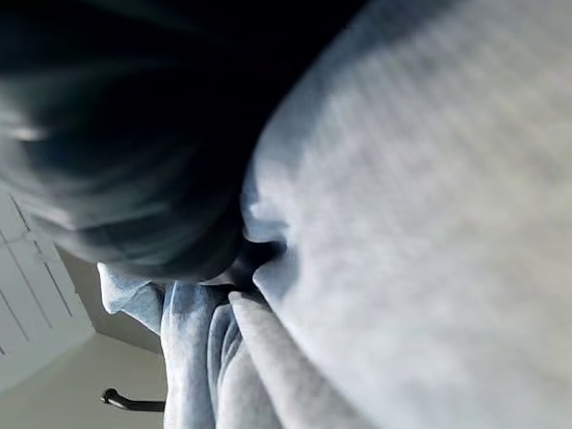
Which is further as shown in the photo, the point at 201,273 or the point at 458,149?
the point at 201,273

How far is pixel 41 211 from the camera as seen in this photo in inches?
2.49

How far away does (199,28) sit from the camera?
0.053 m

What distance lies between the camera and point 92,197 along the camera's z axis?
0.058m

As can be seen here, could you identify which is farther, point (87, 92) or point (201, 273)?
point (201, 273)

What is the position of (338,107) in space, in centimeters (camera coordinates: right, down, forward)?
(0.9, -1.9, 6.2)

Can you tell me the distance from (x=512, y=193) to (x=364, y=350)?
0.035 m

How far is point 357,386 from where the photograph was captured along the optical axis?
62 mm

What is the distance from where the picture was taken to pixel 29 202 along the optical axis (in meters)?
0.063

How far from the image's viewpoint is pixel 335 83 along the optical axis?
0.205ft

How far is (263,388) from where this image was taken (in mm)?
72

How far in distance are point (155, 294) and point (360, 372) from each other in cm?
8.1

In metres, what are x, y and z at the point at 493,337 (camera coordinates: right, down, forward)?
(0.030, 0.018, 0.050)

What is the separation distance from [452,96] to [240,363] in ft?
0.224

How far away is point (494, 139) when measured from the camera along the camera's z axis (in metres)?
0.052

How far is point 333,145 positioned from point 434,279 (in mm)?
29

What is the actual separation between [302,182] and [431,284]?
0.030 metres

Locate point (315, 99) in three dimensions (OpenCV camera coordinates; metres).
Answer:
(0.006, -0.022, 0.064)

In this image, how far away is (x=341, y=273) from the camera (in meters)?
0.067
